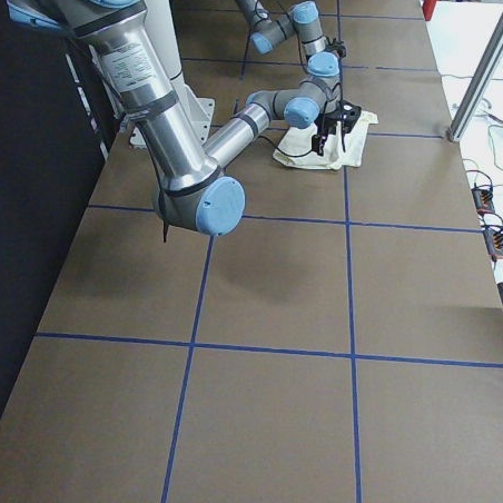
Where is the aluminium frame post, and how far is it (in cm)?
(491, 52), 116.4 cm
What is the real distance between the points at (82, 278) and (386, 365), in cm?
82.6
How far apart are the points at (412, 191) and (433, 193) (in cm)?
6.9
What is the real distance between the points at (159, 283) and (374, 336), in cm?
58.2
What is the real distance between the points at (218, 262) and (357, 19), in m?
1.416
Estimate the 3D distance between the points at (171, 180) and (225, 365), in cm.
48.5
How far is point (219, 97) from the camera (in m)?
1.575
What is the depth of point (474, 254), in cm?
117.4
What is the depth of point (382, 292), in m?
1.104
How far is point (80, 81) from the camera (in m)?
1.261
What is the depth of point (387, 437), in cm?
90.3
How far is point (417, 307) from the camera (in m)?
1.082
